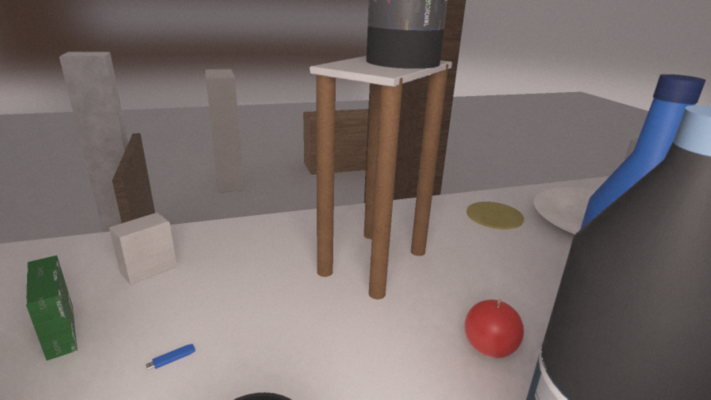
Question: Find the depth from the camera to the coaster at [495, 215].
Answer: 769 millimeters

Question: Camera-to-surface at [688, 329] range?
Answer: 192 millimeters

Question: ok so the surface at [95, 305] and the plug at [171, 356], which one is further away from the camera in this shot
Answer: the surface at [95, 305]

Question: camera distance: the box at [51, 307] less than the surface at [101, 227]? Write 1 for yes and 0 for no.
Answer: 1

